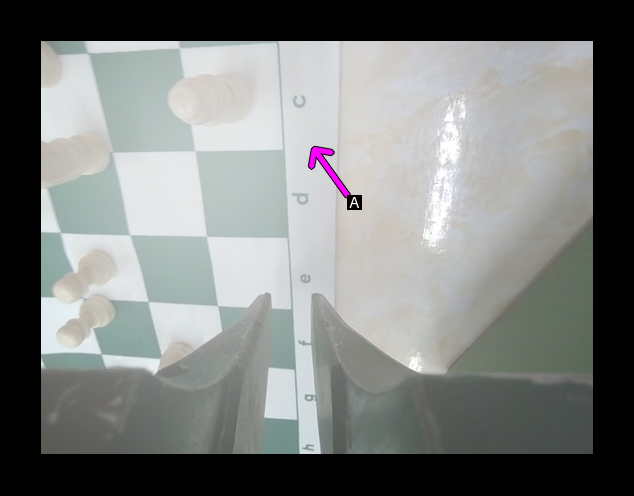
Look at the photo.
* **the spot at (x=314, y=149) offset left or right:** Right 1 centimetre
